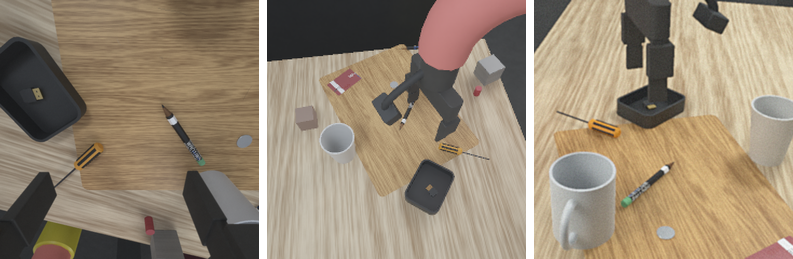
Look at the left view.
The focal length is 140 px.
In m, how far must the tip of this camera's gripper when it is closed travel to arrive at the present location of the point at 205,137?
0.17

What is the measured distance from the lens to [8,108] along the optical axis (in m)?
0.18

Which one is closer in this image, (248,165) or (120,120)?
(120,120)

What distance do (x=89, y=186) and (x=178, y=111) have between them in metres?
0.20

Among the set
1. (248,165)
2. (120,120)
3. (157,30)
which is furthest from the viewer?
(248,165)

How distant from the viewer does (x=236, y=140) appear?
223 mm

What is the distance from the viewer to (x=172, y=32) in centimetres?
16.6

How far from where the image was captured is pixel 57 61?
0.584 ft

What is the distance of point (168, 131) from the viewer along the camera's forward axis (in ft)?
0.71

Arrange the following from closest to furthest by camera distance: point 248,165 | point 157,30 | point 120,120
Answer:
1. point 157,30
2. point 120,120
3. point 248,165

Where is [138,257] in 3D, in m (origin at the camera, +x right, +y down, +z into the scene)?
(0.092, 1.250, 1.378)

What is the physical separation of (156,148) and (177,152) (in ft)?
0.12

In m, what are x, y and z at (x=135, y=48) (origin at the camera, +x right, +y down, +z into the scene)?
(0.007, -0.098, 0.173)

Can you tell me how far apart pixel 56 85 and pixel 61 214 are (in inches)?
10.16

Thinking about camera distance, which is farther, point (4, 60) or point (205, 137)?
point (205, 137)

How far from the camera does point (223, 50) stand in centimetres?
17.3

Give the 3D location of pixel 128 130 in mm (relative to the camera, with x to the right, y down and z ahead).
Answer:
(-2, 1, 216)

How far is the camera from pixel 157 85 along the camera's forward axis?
0.19 m

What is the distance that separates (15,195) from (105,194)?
0.17 meters

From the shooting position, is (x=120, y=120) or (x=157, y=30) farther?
(x=120, y=120)

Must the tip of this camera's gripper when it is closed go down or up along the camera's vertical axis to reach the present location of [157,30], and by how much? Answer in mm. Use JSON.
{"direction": "up", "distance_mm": 157}

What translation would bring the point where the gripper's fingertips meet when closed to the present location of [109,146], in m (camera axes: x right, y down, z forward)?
(-0.023, -0.015, 0.118)

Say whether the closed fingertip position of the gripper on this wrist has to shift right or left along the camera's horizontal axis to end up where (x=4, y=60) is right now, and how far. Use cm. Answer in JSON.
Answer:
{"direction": "left", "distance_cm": 14.0}

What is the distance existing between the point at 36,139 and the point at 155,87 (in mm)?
177

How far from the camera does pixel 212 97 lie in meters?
0.20

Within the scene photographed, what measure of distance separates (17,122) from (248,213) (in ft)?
1.02

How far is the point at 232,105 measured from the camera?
20.1 cm
